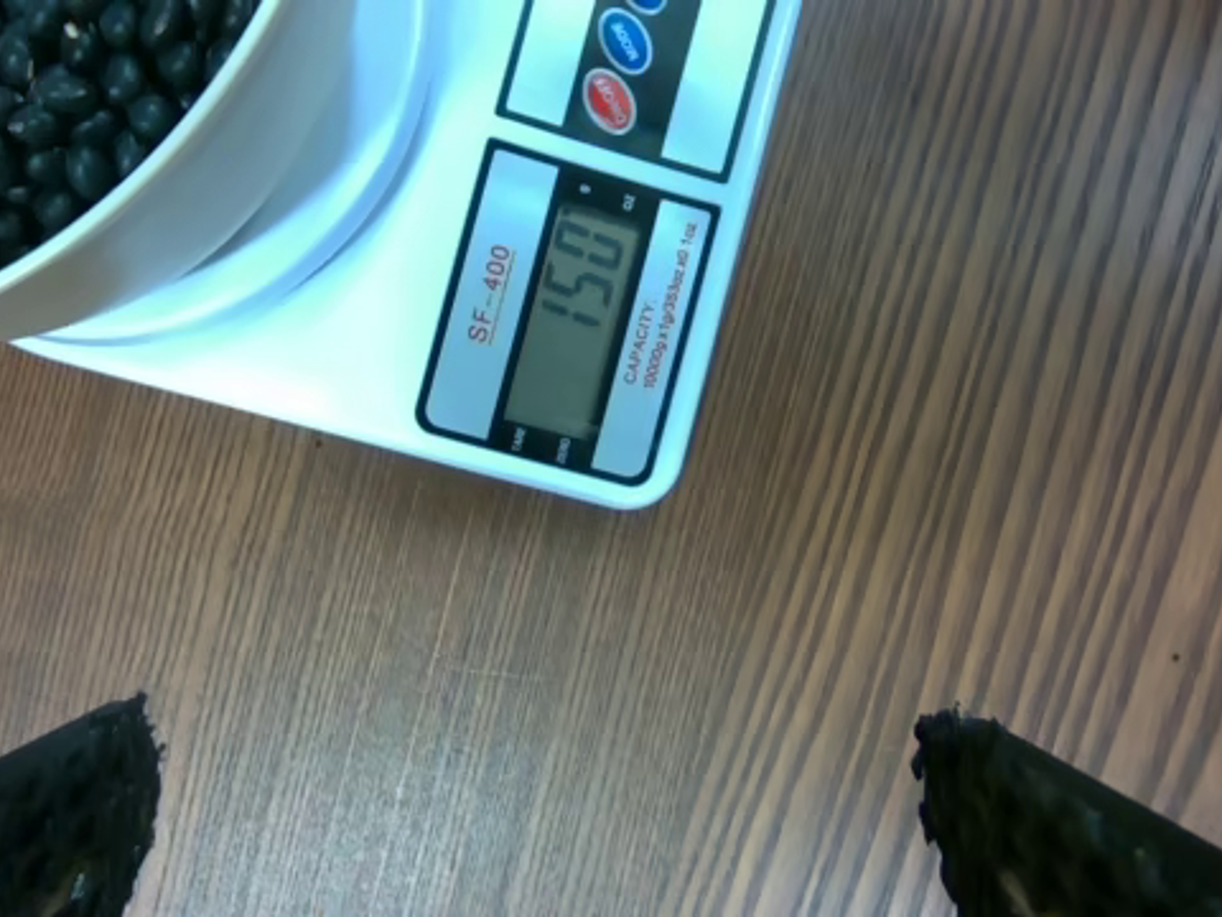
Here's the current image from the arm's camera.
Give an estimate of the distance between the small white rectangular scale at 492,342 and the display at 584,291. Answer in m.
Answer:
0.024 m
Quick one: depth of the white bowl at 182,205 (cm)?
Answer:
11.5 cm
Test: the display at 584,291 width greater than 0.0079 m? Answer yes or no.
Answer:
yes
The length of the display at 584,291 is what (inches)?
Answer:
2.0 in
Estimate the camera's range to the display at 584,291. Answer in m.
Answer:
0.188 m
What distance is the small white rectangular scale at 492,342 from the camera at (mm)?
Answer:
187 mm
